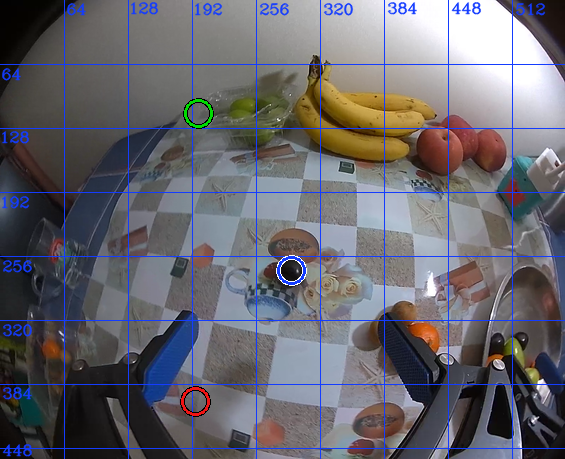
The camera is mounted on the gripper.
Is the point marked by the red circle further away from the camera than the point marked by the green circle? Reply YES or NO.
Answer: NO
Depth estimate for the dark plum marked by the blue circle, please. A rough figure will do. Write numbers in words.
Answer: Nineteen centimetres
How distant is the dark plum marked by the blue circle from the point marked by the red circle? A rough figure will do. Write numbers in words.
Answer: Seventeen centimetres
